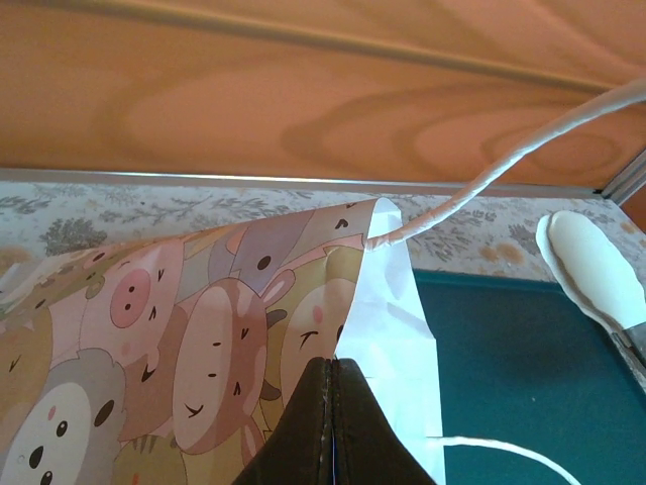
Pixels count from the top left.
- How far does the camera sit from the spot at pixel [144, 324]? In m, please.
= 0.178
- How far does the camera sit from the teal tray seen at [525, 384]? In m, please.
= 0.423
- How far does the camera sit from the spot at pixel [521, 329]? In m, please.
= 0.473
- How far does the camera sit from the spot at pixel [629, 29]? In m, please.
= 0.537
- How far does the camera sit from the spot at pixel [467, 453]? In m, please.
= 0.360
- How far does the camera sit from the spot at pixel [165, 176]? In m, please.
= 0.498
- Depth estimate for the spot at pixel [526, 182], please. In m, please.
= 0.738
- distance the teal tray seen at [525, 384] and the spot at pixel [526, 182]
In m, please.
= 0.443
